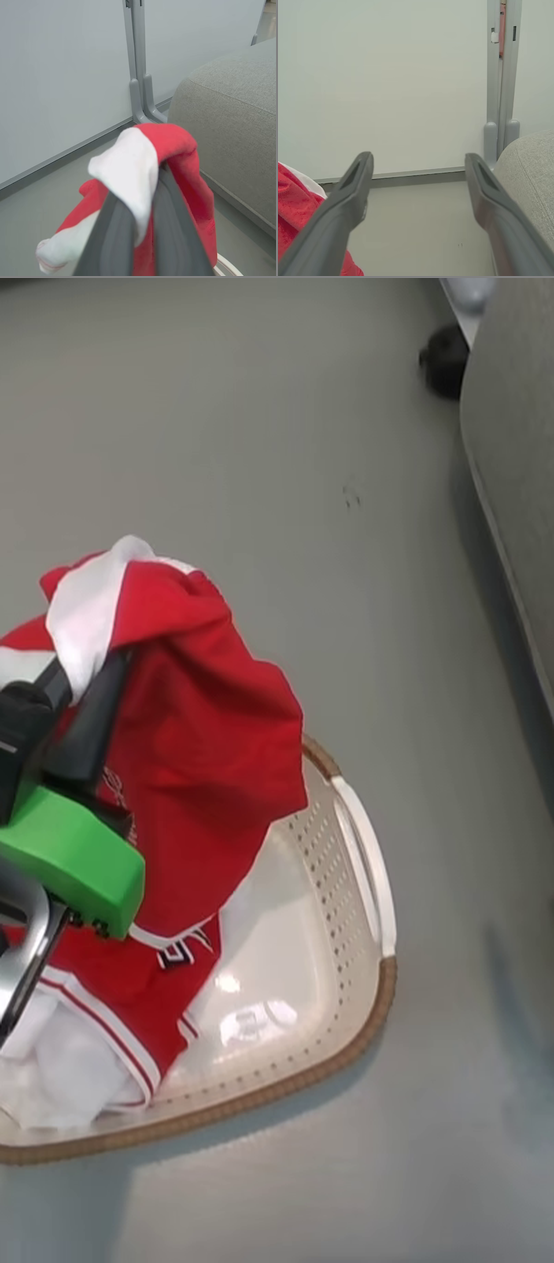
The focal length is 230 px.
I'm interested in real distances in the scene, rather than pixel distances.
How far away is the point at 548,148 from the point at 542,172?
0.198 feet

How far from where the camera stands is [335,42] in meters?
0.61

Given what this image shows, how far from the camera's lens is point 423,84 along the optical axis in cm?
66.1

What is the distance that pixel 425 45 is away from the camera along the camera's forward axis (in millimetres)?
613

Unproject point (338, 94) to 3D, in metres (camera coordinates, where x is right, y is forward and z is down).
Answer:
(-0.231, 0.681, -0.130)

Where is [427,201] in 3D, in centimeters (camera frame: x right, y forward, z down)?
(3.9, 76.9, 21.5)

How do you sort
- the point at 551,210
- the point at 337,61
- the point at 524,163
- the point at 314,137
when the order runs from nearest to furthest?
the point at 551,210 → the point at 524,163 → the point at 337,61 → the point at 314,137

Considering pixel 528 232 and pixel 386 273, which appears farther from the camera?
pixel 386 273

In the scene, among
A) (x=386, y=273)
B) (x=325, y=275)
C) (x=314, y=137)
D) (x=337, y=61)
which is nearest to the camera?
(x=325, y=275)

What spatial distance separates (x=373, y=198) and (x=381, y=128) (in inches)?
10.42

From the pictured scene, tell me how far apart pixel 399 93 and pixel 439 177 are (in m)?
0.37

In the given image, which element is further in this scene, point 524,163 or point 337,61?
point 337,61

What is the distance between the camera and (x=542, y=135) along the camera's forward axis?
16.40 inches

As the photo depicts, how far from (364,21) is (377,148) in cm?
38.0

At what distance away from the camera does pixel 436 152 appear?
768 millimetres

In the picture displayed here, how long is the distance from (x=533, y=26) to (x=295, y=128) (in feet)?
2.46

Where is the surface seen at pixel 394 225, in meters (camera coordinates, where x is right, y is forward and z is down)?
(-0.065, 0.702, 0.269)

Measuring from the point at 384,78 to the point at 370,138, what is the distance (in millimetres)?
206

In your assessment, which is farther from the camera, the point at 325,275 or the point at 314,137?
the point at 314,137

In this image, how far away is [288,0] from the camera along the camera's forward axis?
56.8 cm

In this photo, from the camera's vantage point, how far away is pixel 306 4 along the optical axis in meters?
0.57

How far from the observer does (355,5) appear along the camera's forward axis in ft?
1.88

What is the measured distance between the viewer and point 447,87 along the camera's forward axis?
66.5 centimetres
